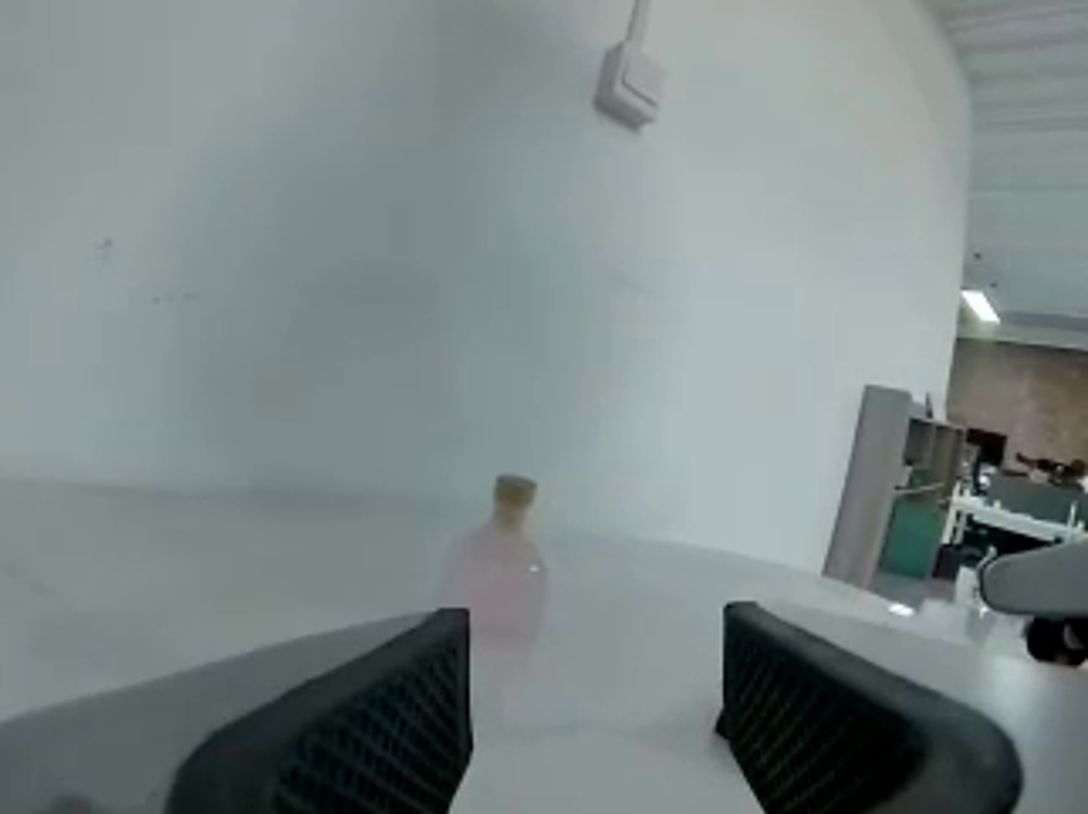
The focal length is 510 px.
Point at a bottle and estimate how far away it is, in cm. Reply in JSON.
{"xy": [501, 562], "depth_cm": 34.1}
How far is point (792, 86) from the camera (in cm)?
89.8
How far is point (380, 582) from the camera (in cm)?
35.2
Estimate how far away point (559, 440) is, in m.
0.659
